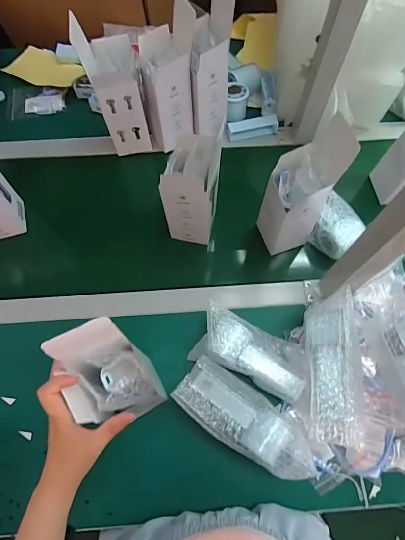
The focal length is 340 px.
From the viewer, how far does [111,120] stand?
61.8cm

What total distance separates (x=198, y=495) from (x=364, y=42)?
744 mm

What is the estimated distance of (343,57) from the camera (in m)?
0.546

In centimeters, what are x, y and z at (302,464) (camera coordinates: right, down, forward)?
(12.7, 24.8, 43.9)

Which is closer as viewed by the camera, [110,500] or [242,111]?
[110,500]

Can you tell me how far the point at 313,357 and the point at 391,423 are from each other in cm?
14.7

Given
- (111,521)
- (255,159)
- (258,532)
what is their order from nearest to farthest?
(258,532) → (111,521) → (255,159)

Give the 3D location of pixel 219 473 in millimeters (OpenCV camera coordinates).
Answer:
(26, 312, 527)

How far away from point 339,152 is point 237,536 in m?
0.467

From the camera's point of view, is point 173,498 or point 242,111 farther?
point 242,111

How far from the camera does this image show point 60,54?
2.504 ft

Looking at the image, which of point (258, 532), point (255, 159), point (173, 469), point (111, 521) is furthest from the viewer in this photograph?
point (255, 159)

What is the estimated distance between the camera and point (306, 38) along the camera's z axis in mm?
559

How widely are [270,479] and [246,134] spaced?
0.629m

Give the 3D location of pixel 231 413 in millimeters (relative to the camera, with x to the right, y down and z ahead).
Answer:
(41, 202, 485)

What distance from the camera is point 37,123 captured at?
28.59 inches

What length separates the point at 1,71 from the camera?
781 millimetres

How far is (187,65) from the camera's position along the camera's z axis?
0.563 metres

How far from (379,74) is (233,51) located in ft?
1.187

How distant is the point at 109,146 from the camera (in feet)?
2.282

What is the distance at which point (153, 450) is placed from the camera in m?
0.519

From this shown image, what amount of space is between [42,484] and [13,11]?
99.7 centimetres

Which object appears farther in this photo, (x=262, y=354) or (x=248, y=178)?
(x=248, y=178)
